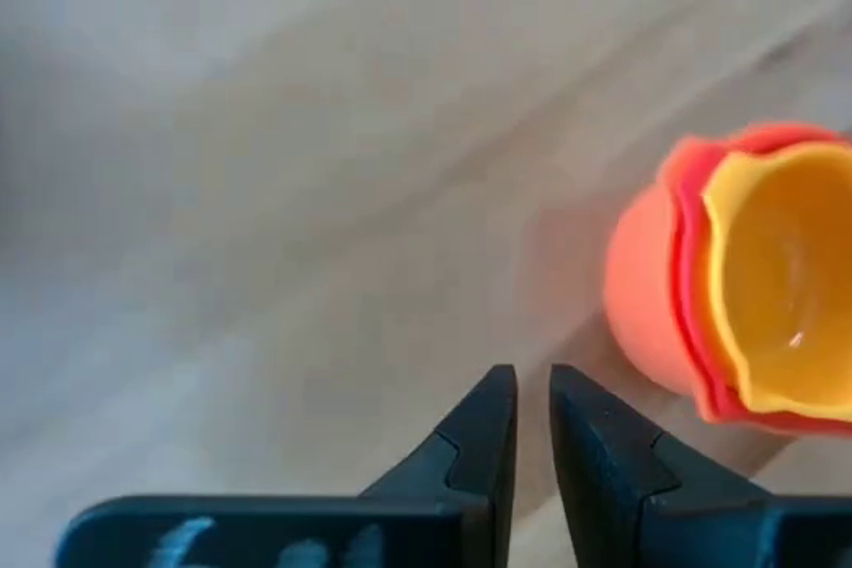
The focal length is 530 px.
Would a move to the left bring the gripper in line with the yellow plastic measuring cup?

No

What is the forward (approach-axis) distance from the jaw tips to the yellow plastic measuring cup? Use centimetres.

4.6 centimetres

